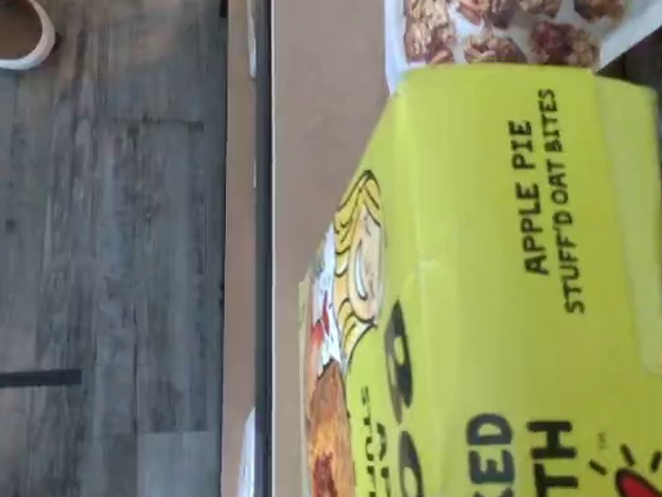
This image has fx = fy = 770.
In this image, is the point at <8, 449> over 2000 mm away from the camera? Yes or no? No
How distant is the point at <298, 35> from the point at <8, 449>? (in mm) Reply in plain English. I'd say 775 mm.
In this picture, how far from the camera is the point at <109, 344>? (in mm) Reply in plain English. It's roughly 971 mm from the lens.
Who's farther from the camera here, the point at <61, 458> or the point at <298, 35>? Reply in plain English. The point at <61, 458> is further.
